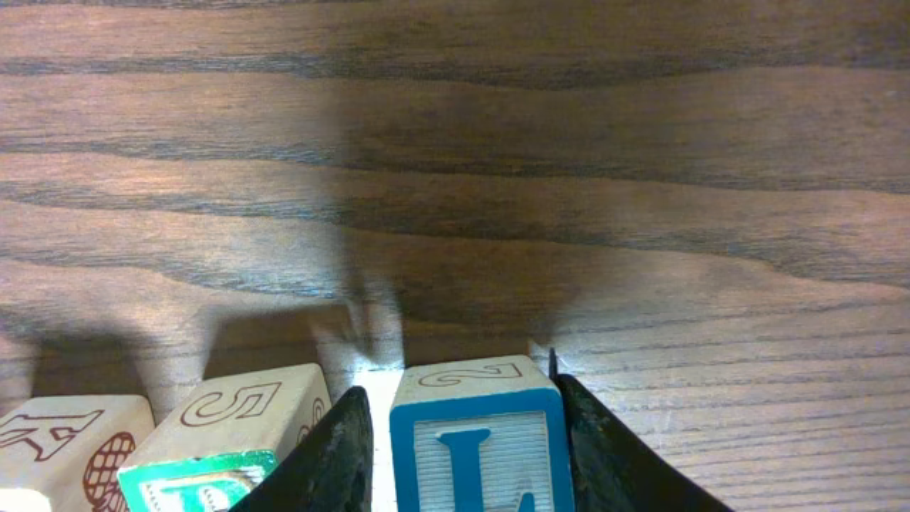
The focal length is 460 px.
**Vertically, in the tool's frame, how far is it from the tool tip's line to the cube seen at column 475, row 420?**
10 millimetres up

